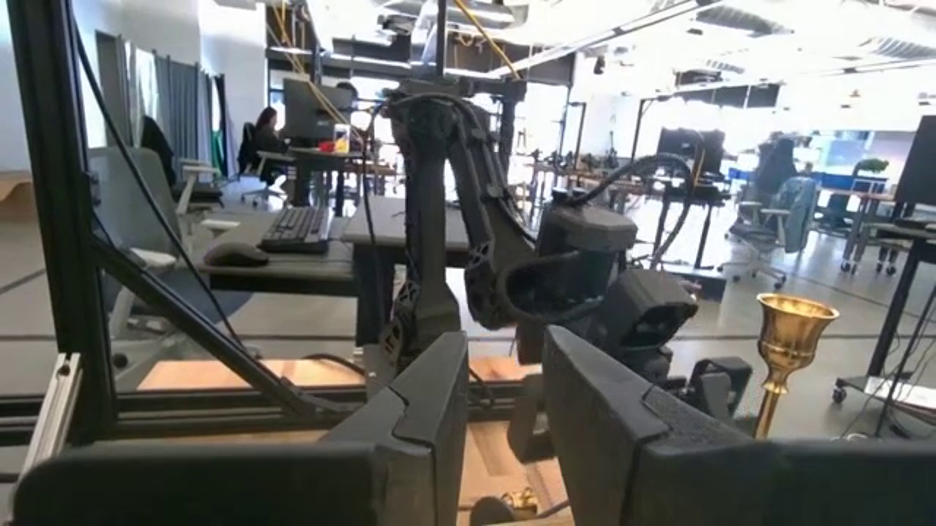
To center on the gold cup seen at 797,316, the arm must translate right.
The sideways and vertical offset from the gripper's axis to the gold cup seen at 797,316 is 14.1 centimetres right and 4.1 centimetres down.
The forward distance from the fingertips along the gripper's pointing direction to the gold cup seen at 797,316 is 9.6 centimetres.
